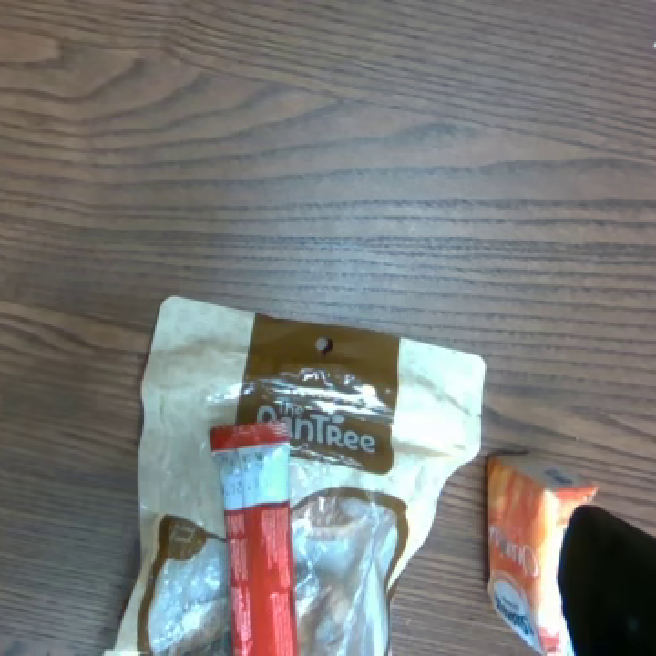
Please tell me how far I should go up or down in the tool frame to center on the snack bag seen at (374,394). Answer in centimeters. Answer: down: 7
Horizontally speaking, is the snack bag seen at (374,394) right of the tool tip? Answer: yep
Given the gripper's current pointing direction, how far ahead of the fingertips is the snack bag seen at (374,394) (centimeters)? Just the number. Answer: 15
